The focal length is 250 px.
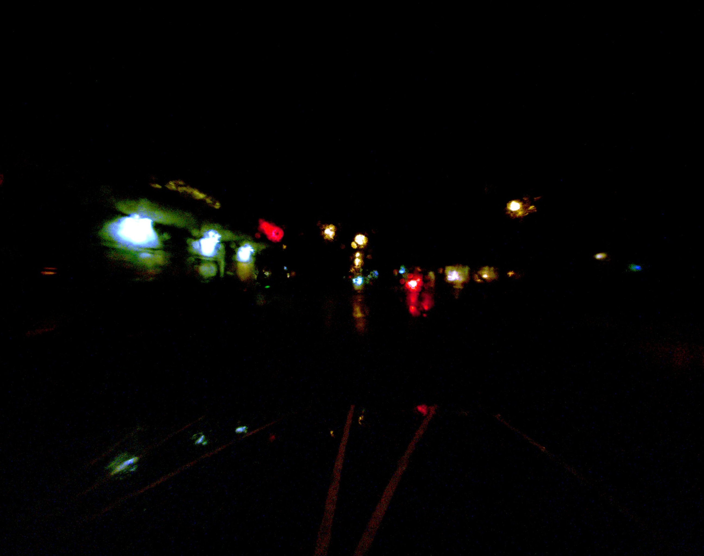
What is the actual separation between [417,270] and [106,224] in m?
34.9

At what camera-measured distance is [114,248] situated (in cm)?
742

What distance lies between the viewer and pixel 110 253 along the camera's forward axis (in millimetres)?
7271

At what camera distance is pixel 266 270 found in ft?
175

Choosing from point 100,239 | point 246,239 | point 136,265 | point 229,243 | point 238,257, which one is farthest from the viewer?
point 238,257

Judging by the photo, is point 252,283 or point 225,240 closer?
point 225,240

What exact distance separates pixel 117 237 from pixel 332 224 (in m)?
39.9

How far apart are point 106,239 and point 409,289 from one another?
75.0 ft

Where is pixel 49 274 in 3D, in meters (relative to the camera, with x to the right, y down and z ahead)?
(-7.38, -0.15, 6.01)

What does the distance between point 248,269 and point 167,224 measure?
7.95 m

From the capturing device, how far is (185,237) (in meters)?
10.5

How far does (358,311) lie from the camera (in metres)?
11.7

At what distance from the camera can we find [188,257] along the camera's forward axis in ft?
35.1

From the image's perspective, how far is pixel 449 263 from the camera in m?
32.0

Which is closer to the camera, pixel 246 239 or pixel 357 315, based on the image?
pixel 357 315

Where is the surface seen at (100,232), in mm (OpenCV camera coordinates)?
(-7169, -1372, 7003)

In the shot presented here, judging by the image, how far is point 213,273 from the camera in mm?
12509

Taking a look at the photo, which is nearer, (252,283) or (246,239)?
(246,239)

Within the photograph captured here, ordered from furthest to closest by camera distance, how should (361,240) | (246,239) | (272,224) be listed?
(361,240)
(272,224)
(246,239)

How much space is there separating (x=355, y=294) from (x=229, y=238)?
1217 centimetres

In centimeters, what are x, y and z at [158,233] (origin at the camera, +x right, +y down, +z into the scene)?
(-716, -174, 909)

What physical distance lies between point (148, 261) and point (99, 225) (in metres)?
1.85

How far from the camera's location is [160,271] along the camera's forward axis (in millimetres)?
9129
